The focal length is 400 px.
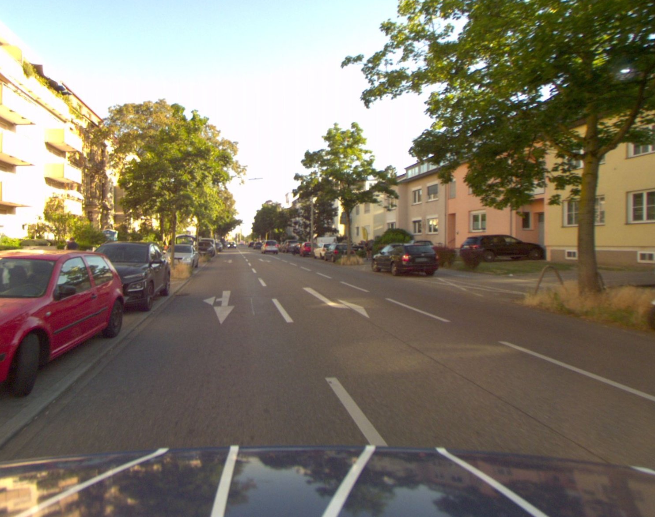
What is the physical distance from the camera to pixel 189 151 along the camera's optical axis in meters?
16.5

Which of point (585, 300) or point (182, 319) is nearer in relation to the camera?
point (182, 319)

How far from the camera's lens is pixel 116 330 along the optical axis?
5978 mm

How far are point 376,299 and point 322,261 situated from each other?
825 inches

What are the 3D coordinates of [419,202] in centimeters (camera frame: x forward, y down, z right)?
(4378, -572, 857)

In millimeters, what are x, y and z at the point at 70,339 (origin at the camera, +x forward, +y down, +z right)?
(4394, 1019, -3153)

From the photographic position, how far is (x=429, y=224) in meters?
41.9

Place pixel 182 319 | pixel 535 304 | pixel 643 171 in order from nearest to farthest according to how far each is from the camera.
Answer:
pixel 182 319 < pixel 535 304 < pixel 643 171

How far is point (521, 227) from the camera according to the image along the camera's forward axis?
29928 mm

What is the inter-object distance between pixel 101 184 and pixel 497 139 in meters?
39.1

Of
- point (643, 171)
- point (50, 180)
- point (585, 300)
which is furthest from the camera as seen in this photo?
point (50, 180)

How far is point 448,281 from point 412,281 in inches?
59.5

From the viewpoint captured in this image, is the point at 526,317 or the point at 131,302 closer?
the point at 131,302

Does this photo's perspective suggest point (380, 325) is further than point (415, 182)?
No

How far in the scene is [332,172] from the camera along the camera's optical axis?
81.6 feet

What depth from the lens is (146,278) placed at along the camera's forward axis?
822 cm

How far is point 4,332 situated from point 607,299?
1116 cm

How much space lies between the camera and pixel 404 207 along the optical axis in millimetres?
45802

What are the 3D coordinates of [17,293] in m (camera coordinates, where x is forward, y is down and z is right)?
(4.65, 0.49, -4.17)

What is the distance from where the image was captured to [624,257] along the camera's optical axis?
2305cm

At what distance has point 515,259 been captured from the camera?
28880mm

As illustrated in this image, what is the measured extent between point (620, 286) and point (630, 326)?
8546 mm

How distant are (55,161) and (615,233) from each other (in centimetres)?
3620
